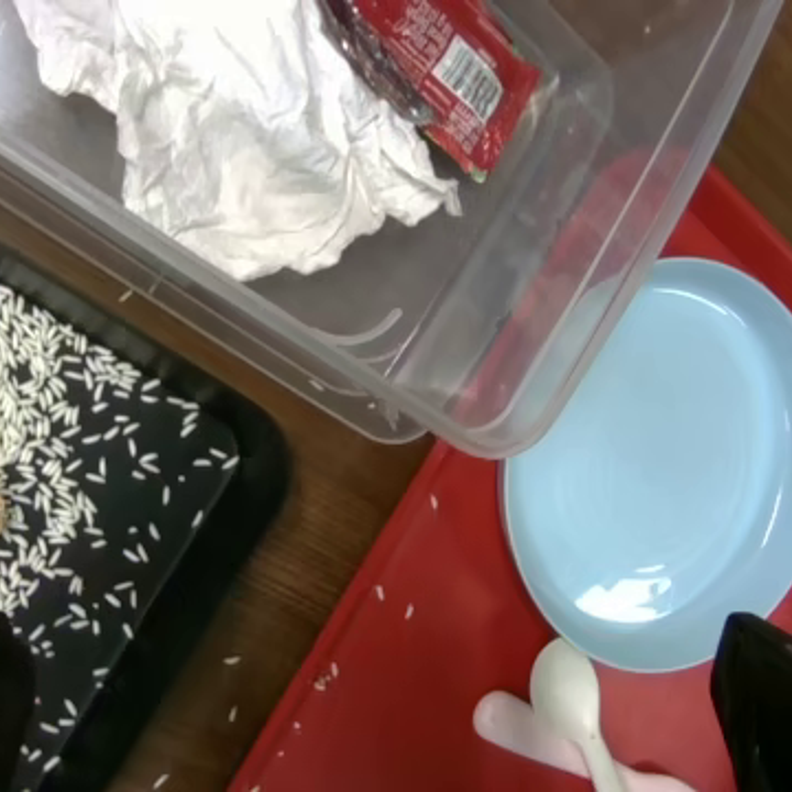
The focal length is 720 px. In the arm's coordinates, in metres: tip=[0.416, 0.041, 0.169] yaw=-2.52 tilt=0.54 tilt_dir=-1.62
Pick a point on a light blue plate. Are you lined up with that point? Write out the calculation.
Light blue plate: pixel (667, 487)
Where the gripper would land: (200, 470)
Offset right in the image: about 0.217 m
Offset up in the image: about -0.016 m
Image right, in the arm's axes = (cos(yaw), sin(yaw)) = (cos(-2.52), sin(-2.52)) = (-0.813, -0.582)
Image up, in the arm's axes = (-sin(yaw), cos(yaw)) = (0.582, -0.813)
Move = offset right * image right + offset up * image up = 0.217 * (-0.813, -0.582) + (-0.016) * (0.582, -0.813) = (-0.186, -0.113) m
Goal = tip + move = (0.416, 0.041) + (-0.186, -0.113) = (0.230, -0.072) m
Distance to move = sqrt((-0.186)^2 + (-0.113)^2) = 0.218 m
Lined up (within 0.02 m)? 0.218 >= 0.02, so no
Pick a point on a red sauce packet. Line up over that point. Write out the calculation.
Red sauce packet: pixel (443, 36)
Where the gripper would land: (200, 470)
Offset right in the image: about 0.085 m
Offset up in the image: about 0.162 m
Image right, in the arm's axes = (cos(yaw), sin(yaw)) = (cos(-2.52), sin(-2.52)) = (-0.813, -0.582)
Image up, in the arm's axes = (-sin(yaw), cos(yaw)) = (0.582, -0.813)
Move = offset right * image right + offset up * image up = 0.085 * (-0.813, -0.582) + 0.162 * (0.582, -0.813) = (0.025, -0.181) m
Goal = tip + move = (0.416, 0.041) + (0.025, -0.181) = (0.441, -0.140) m
Distance to move = sqrt(0.025^2 + (-0.181)^2) = 0.183 m
Lined up to begin with (within 0.02 m)? 0.183 >= 0.02, so no
